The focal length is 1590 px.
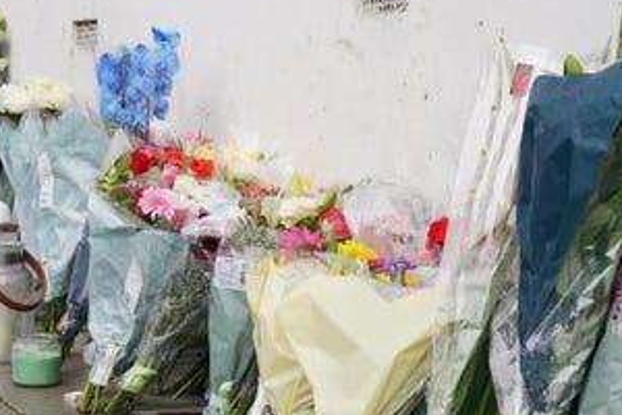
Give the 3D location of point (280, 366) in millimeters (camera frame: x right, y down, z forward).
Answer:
(-83, 440, 4395)

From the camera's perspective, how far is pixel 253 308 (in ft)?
15.0

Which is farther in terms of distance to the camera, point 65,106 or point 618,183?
point 65,106

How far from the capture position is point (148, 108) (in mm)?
5897

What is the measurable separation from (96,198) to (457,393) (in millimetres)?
1830

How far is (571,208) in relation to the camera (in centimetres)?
364

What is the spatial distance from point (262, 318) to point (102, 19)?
10.4 ft

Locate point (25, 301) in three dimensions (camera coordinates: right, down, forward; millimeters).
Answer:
(-1055, 349, 5872)

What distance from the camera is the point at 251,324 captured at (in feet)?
15.5

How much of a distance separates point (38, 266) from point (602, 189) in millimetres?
2774

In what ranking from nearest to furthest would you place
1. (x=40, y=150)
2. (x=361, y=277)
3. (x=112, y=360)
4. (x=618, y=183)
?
(x=618, y=183), (x=361, y=277), (x=112, y=360), (x=40, y=150)

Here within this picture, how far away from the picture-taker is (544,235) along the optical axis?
12.2ft

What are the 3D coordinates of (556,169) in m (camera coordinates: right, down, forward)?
(0.56, -0.09, 3.65)

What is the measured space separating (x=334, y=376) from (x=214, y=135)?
2.30m

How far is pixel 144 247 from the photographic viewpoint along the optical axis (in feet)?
16.9

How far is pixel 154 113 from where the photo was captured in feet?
19.3

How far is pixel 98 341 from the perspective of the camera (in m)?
5.34

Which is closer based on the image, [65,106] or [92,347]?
[92,347]

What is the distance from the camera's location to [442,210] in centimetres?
486

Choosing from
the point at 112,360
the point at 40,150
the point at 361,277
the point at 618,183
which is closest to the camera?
the point at 618,183

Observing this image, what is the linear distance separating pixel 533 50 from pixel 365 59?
134cm

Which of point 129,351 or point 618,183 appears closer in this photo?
point 618,183

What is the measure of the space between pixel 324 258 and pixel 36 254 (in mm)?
2185
